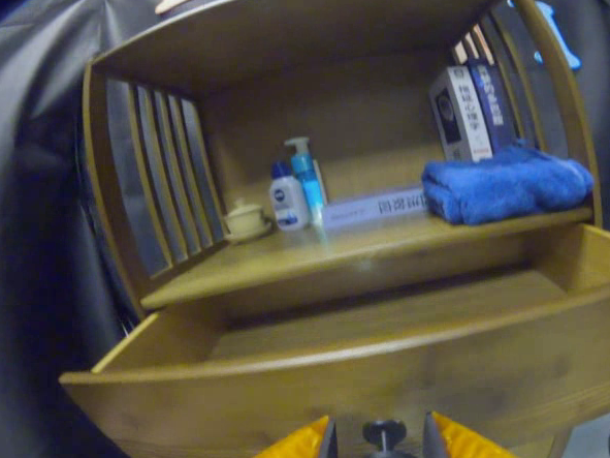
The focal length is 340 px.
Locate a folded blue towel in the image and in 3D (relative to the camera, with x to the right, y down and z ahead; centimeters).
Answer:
[507,185], at (18.8, -5.7, 28.2)

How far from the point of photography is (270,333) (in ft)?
1.42

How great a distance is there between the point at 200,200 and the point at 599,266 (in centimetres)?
60.6

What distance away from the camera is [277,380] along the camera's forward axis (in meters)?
0.17

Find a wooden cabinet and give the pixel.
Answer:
(327,41)

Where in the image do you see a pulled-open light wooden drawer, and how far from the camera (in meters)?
(327, 395), 0.162 meters

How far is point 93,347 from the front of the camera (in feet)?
2.12

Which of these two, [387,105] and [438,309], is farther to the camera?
[387,105]

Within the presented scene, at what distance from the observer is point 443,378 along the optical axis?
15.1cm

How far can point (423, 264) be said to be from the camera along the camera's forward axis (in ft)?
1.46

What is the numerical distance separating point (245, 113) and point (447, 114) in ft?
1.30

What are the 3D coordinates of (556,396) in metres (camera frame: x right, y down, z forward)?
(0.156, 0.116, 0.142)

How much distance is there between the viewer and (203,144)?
0.66 metres

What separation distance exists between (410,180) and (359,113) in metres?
0.19

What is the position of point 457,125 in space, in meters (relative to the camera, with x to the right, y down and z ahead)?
(0.230, -0.202, 0.484)

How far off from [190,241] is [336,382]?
0.44 metres

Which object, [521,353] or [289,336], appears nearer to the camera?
[521,353]

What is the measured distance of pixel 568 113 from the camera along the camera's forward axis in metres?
0.27

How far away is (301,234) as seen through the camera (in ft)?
1.71

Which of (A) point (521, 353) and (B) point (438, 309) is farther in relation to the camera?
(B) point (438, 309)
